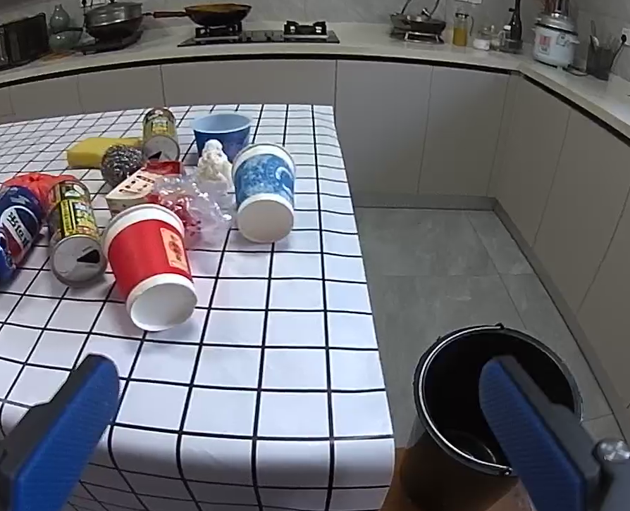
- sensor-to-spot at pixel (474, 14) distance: 2067 millimeters.
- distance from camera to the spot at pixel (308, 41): 1744 millimeters.
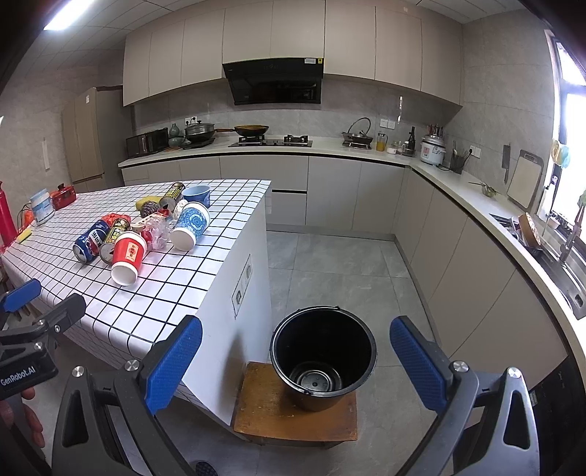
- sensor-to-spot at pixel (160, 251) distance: 405 millimeters.
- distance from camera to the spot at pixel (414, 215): 1589 millimeters.
